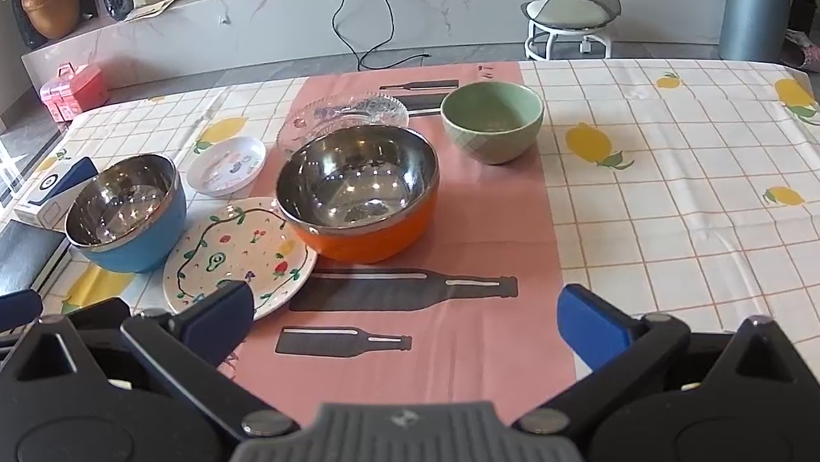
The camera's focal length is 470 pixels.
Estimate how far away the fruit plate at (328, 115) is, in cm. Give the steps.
Physical size: about 15.2 cm
Edges: (278, 135), (401, 102)
Size in the image = sqrt((401 - 278)^2 + (135 - 102)^2) = 127 px
Distance = focal length * physical size / size in the image = 470 * 15.2 / 127 = 56.3 cm
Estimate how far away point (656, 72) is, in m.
0.561
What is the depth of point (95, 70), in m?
1.705
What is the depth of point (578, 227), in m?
0.382
